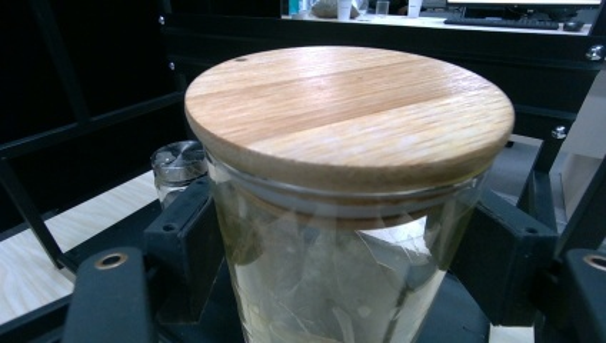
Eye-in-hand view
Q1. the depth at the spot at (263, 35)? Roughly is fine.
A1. About 29 centimetres

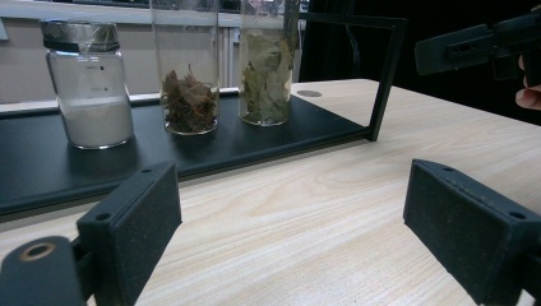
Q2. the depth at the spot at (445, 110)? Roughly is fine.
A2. About 50 centimetres

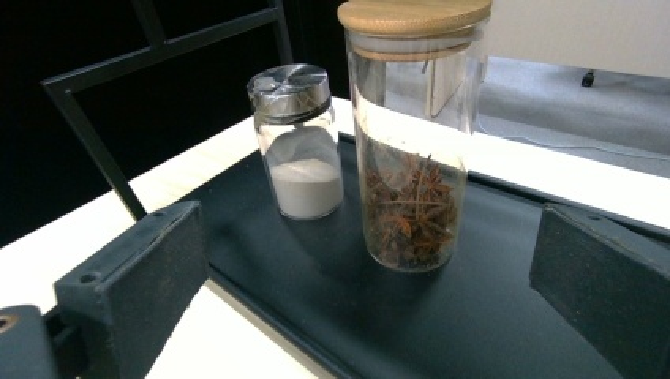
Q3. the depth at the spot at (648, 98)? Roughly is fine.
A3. About 167 centimetres

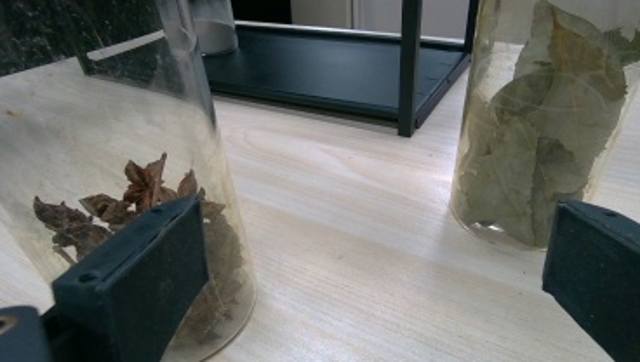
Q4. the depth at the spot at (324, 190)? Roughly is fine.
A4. About 23 centimetres

